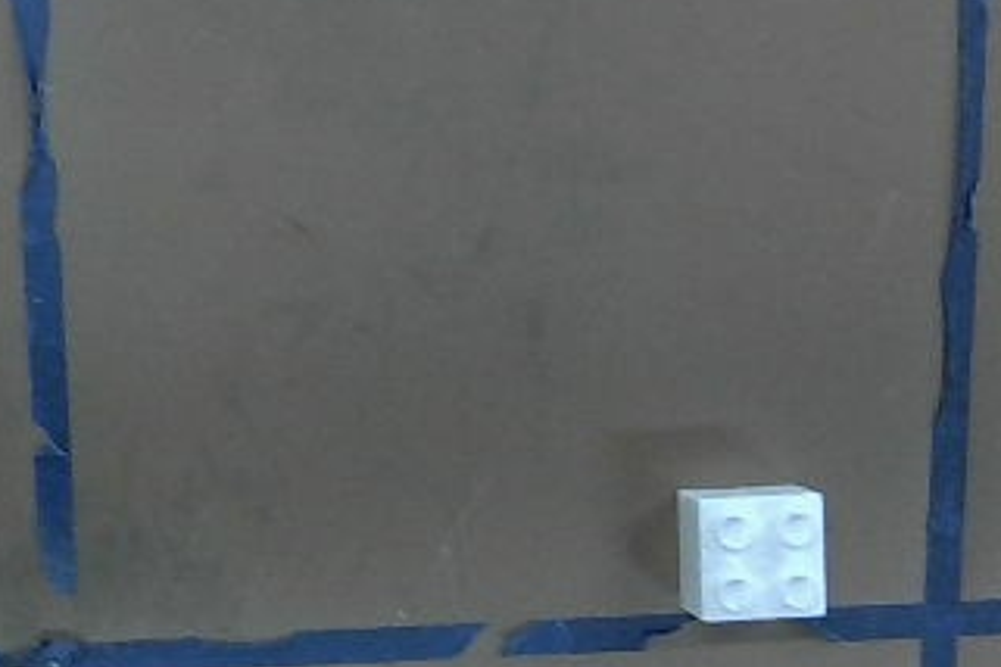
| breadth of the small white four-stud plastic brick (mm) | 35 |
